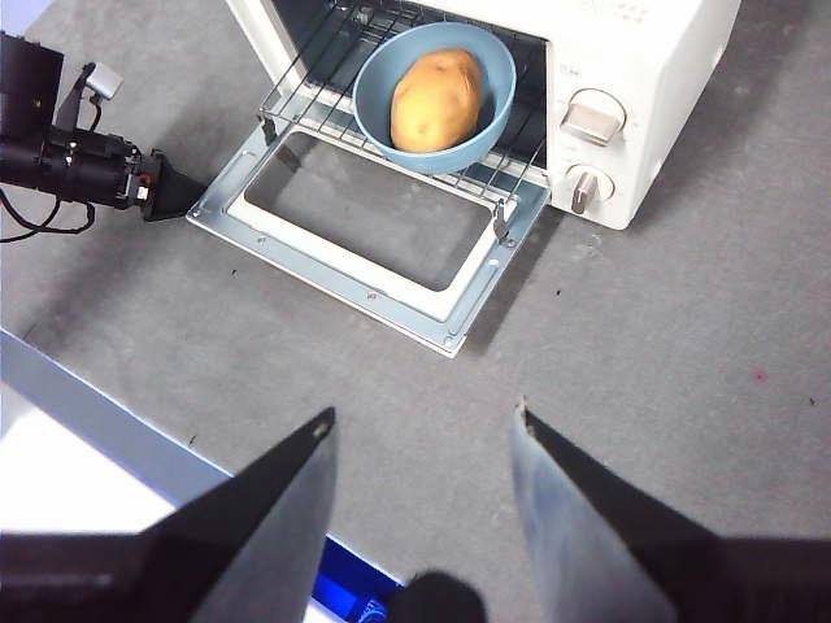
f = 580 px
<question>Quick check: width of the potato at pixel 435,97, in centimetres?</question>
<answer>It's about 6.4 cm across.</answer>
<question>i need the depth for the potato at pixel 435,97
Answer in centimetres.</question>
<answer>It's 41.3 cm away.</answer>
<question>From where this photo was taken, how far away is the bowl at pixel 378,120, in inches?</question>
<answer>The depth is 18.1 in.</answer>
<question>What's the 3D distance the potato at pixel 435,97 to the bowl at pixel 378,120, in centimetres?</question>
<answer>About 6.4 cm.</answer>
